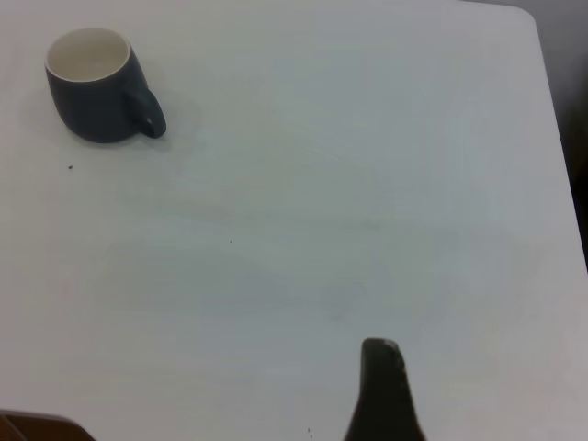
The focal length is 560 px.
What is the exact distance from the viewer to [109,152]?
59.5 cm

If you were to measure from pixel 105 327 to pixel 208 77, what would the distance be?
1.036 ft

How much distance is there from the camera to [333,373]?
0.477 metres

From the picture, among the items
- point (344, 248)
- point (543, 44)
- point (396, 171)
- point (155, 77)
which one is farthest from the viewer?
point (543, 44)

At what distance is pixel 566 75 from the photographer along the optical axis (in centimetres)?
92.0

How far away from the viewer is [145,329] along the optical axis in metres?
0.494

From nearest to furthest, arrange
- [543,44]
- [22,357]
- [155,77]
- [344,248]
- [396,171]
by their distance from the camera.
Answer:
1. [22,357]
2. [344,248]
3. [396,171]
4. [155,77]
5. [543,44]

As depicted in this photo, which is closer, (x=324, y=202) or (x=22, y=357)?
(x=22, y=357)

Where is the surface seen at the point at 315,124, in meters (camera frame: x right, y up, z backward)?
(0.030, 0.113, -0.623)

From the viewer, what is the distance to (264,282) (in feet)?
1.707

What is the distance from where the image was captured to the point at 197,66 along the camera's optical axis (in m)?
0.664

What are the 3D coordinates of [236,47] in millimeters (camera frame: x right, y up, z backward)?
(-64, 217, -684)

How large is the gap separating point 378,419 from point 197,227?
1.540ft

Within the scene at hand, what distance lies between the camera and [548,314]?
51.1 cm

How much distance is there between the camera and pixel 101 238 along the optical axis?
1.772ft

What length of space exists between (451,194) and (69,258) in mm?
382

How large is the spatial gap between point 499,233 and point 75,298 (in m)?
0.406

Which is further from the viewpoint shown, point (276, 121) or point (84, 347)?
point (276, 121)

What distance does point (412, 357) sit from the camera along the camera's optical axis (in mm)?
487

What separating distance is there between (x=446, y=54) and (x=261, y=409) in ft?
1.561

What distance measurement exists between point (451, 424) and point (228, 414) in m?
0.182

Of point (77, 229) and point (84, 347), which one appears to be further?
point (77, 229)

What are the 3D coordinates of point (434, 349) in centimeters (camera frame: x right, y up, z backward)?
(12.7, -10.9, -49.1)
